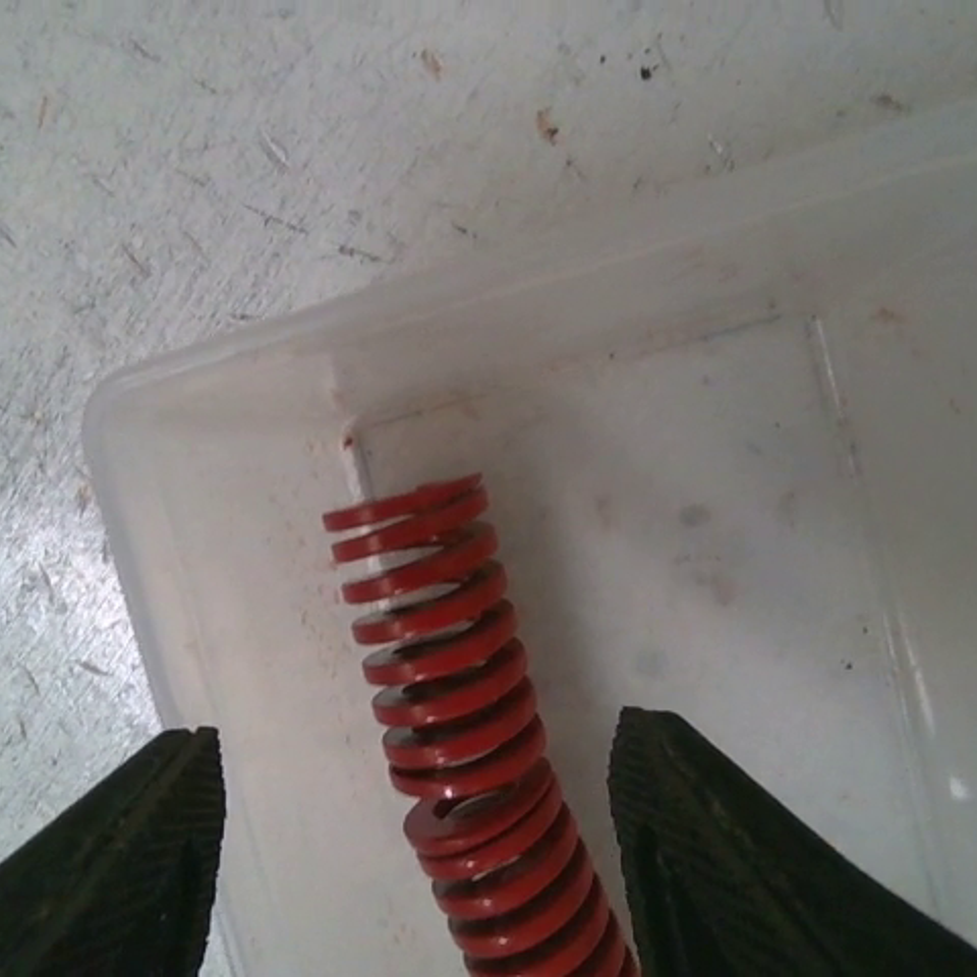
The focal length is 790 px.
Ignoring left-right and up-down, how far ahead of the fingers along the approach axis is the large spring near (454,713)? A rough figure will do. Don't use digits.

twenty-nine millimetres

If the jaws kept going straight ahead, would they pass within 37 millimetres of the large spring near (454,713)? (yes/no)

yes

